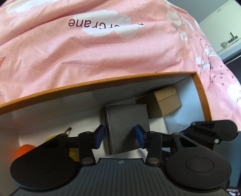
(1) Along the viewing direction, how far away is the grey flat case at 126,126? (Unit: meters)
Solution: roughly 0.15 m
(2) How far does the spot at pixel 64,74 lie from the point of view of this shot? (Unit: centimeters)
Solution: roughly 16 cm
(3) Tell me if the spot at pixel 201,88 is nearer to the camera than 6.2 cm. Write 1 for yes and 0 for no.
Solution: 0
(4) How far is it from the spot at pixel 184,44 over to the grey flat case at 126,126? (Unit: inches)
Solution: roughly 17 in
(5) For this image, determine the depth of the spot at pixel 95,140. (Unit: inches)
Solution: roughly 4 in
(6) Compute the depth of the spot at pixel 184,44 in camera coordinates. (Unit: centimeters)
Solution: roughly 37 cm
